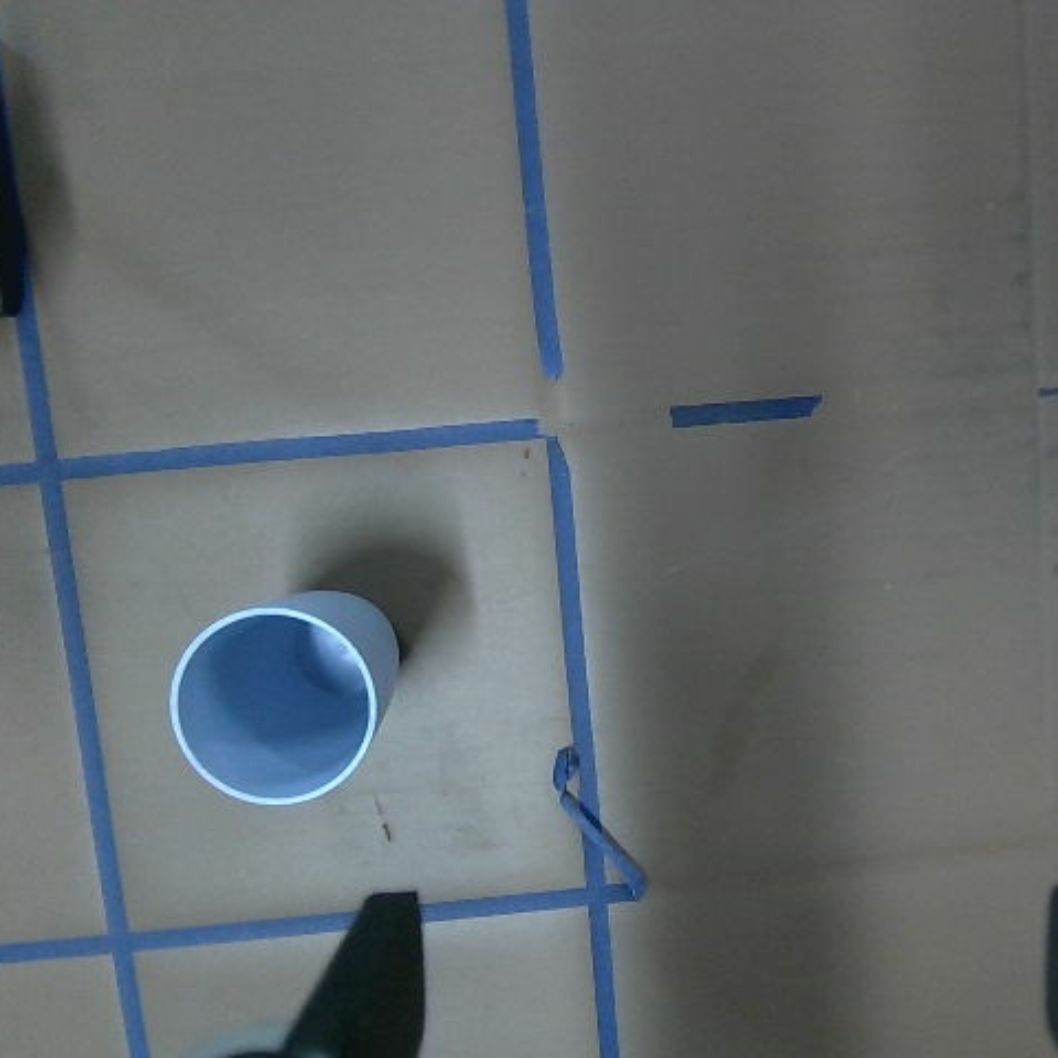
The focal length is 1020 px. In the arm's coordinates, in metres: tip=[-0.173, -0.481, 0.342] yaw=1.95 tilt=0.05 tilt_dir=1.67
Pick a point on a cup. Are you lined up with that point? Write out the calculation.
Cup: pixel (281, 693)
Going straight down, the gripper lands at: (651, 566)
Offset right in the picture ≈ -0.175 m
Offset up in the picture ≈ -0.053 m
Picture right, in the arm's axes = (cos(yaw), sin(yaw)) = (cos(1.95), sin(1.95)) = (-0.370, 0.929)
Picture up, in the arm's axes = (-sin(yaw), cos(yaw)) = (-0.929, -0.370)
Move = offset right × picture right + offset up × picture up = -0.175 × (-0.370, 0.929) + (-0.053) × (-0.929, -0.370) = (0.114, -0.143) m
Target = tip + move = (-0.173, -0.481) + (0.114, -0.143) = (-0.059, -0.624) m
Distance to move = √(0.114² + (-0.143)²) = 0.183 m
Lined up (within 0.02 m)? 0.183 ≥ 0.02, so no
